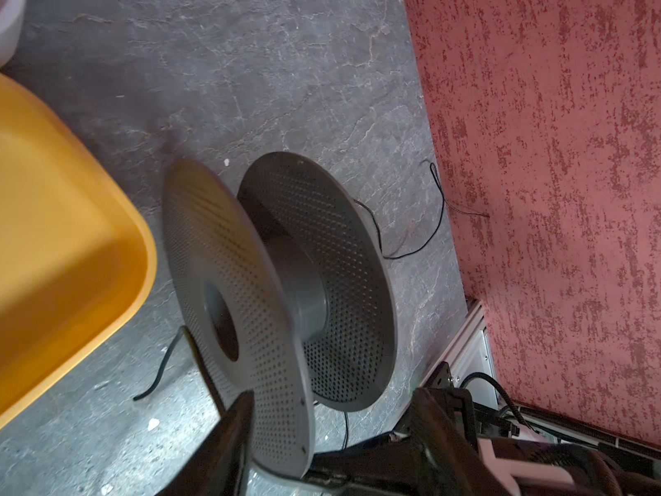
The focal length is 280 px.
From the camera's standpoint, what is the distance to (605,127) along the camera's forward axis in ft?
1.470

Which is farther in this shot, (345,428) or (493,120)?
(493,120)

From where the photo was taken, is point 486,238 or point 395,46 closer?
point 395,46

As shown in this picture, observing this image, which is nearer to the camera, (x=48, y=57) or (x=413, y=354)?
(x=48, y=57)

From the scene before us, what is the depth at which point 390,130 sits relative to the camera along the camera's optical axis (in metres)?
0.489

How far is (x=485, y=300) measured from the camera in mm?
698

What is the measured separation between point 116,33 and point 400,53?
0.451 meters

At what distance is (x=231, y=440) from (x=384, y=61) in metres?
0.553

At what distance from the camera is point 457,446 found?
0.227ft

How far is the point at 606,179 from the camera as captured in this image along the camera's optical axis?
1.537 ft

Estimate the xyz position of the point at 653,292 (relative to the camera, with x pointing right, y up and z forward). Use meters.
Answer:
(0.557, -0.071, 0.476)

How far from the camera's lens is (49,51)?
0.214 m

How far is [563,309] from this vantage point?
0.583 meters

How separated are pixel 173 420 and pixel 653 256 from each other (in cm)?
72.6

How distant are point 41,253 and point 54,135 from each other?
0.284 ft

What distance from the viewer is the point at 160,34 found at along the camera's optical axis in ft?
0.862

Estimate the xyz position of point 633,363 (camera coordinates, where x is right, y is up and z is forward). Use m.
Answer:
(0.583, -0.208, 0.532)
